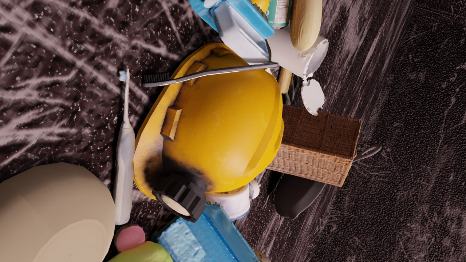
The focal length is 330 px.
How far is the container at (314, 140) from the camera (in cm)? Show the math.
Edges: (283, 136), (356, 154)
Real size ≈ 16.4 cm
Size in the image = √((356 - 283)² + (154 - 136)²) = 75 px
Distance from the camera = focal length · real size / size in the image = 330 · 16.4 / 75 = 72.2 cm
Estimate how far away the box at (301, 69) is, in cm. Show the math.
Edges: (275, 30), (324, 100)
Real size ≈ 15.5 cm
Size in the image = √((324 - 275)² + (100 - 30)²) = 85 px
Distance from the camera = focal length · real size / size in the image = 330 · 15.5 / 85 = 60.2 cm
